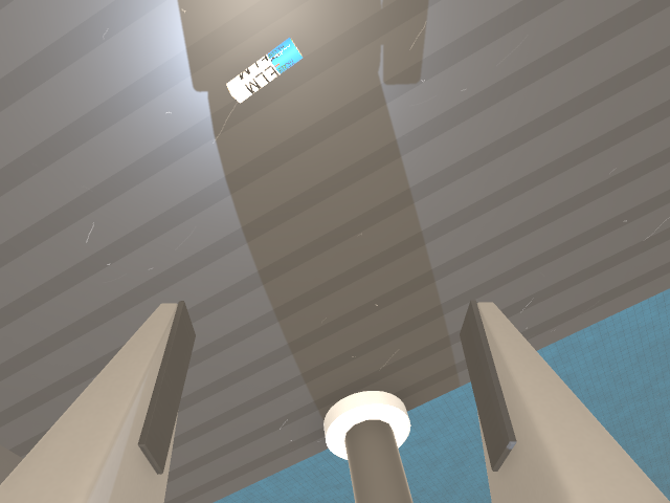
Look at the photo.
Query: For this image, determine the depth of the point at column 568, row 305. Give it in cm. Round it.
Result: 46cm.
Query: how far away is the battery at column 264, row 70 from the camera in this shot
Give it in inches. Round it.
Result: 12in.
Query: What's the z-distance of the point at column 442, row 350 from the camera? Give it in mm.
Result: 468mm.
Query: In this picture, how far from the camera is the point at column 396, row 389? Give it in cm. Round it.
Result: 49cm.
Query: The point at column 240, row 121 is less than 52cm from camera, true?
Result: Yes.
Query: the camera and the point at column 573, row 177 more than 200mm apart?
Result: Yes.
